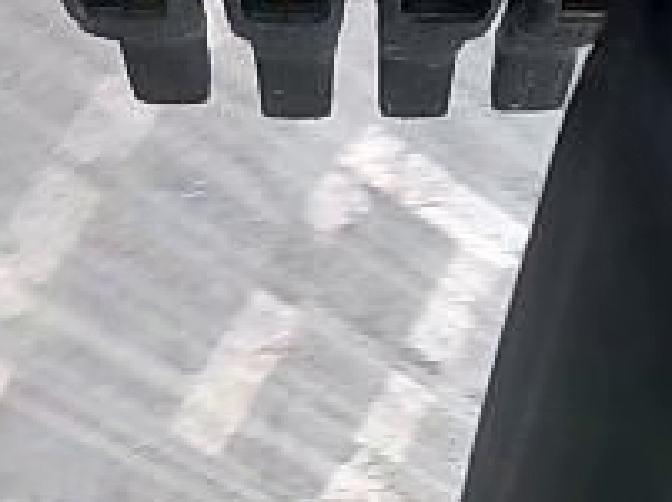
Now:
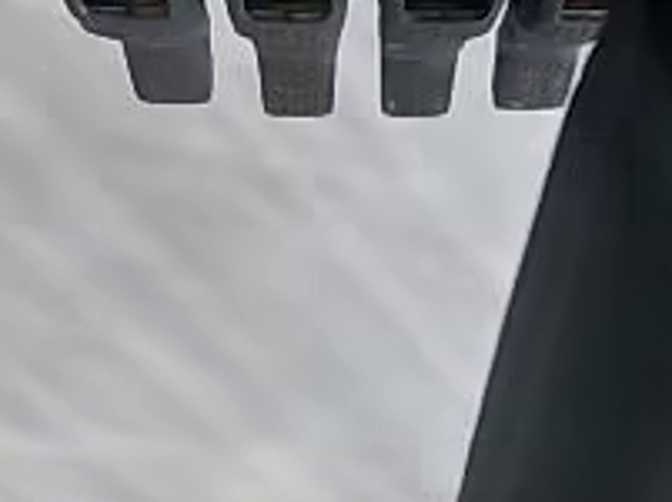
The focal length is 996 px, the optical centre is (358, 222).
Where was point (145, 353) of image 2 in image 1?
out of view
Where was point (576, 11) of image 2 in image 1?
on the gripper
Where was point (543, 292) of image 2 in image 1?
on the gripper
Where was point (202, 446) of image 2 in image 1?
out of view
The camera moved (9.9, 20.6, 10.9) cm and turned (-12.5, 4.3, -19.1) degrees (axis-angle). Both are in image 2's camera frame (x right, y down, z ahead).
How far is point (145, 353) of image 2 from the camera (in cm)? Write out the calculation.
Same point in image 1: out of view, so can't triangulate
Depth by eye ≈ 73.8 cm
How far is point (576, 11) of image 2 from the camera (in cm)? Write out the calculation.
Same point in image 1: it moves with the camera, so can't triangulate
Depth by eye ≈ 11.3 cm
